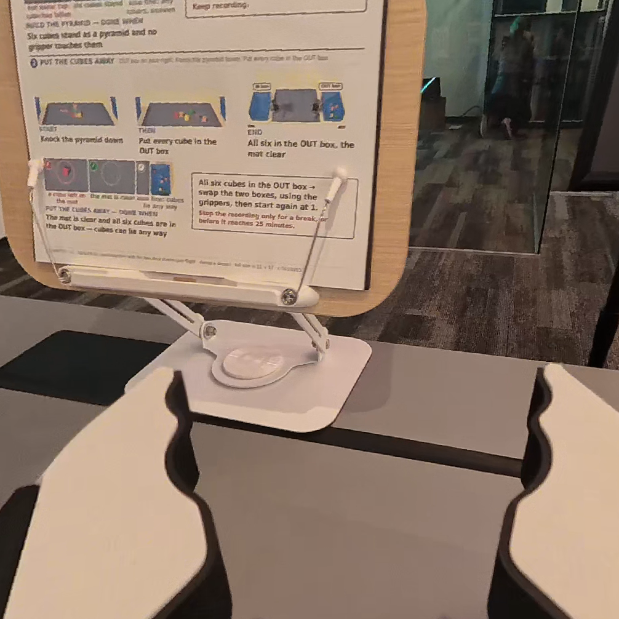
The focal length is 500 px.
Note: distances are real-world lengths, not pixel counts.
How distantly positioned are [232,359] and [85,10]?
30.1 centimetres

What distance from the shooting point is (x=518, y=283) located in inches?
91.23

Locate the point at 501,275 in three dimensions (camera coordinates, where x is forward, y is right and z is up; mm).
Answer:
(2420, 975, 149)

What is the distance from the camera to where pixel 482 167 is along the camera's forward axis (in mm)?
4555

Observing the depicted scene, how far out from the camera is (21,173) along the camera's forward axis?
0.45m

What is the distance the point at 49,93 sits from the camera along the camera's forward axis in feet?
1.42

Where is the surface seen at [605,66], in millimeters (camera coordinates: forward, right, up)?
(640, 379, 300)

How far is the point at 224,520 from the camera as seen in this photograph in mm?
356

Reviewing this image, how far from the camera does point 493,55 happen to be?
4.86m

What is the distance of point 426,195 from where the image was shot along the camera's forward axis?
3841 mm

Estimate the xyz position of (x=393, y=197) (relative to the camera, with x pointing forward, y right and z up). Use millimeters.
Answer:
(350, 61, 73)

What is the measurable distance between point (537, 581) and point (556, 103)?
2637 millimetres

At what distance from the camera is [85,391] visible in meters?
0.53

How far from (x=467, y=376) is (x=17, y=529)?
46.0 centimetres

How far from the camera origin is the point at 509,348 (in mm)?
1824
